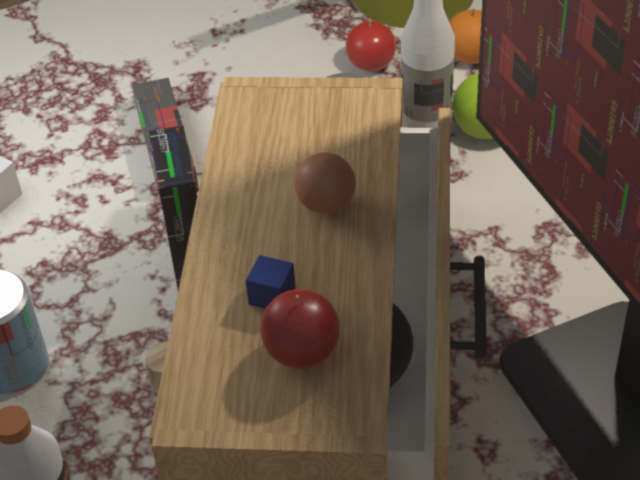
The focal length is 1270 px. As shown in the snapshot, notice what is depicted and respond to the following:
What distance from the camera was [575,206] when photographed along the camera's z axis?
1.169 meters

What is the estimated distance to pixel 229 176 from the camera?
1.220 meters

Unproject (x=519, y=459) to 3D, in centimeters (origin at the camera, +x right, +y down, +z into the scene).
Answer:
(18.6, 20.5, 118.5)

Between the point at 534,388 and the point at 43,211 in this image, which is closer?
the point at 534,388

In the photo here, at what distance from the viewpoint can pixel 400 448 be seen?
1.178 metres

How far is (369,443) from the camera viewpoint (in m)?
0.996

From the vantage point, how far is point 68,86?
1607 mm

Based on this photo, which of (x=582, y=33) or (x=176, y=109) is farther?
(x=176, y=109)

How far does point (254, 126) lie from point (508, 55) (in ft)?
0.856

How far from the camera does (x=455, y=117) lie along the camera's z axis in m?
1.481

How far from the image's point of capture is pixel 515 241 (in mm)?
1382

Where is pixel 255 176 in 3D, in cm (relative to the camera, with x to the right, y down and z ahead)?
(-6.2, -6.1, 121.8)

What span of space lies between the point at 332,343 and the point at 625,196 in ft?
0.921

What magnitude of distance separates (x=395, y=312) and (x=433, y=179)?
0.139m

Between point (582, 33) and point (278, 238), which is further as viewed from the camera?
point (278, 238)

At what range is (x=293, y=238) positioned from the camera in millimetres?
1158

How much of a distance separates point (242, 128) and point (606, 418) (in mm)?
452
